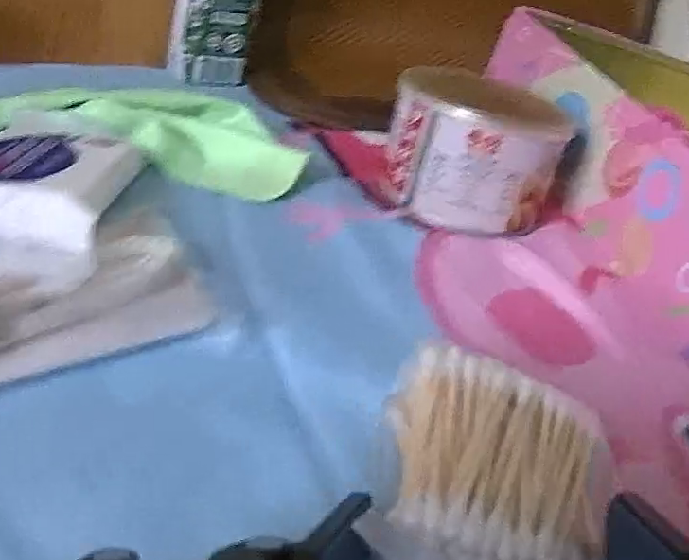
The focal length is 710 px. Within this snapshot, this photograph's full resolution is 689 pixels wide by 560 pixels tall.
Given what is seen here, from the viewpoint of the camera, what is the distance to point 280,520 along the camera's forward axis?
154mm

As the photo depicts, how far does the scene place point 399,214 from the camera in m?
0.293

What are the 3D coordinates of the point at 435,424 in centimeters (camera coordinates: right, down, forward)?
(1.9, 3.0, 14.5)

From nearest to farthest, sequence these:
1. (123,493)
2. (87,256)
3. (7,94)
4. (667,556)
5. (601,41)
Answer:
(667,556) < (123,493) < (87,256) < (7,94) < (601,41)

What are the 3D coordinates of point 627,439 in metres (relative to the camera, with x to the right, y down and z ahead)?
(0.085, 0.048, 0.196)

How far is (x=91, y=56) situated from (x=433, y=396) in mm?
386

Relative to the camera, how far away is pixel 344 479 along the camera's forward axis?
0.167 metres

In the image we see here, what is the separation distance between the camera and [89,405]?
171mm

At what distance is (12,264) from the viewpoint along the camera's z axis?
0.194 meters

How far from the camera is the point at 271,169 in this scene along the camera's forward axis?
0.942 ft

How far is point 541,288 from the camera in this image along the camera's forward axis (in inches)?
10.37

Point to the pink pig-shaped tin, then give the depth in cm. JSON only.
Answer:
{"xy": [687, 302], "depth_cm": 24.6}

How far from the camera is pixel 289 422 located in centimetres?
18.1

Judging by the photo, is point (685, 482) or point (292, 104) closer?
point (685, 482)

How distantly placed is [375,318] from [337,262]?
3.2cm

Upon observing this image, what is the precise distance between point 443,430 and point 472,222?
0.528 feet

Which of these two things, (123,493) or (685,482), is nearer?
(123,493)

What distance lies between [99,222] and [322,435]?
0.337ft
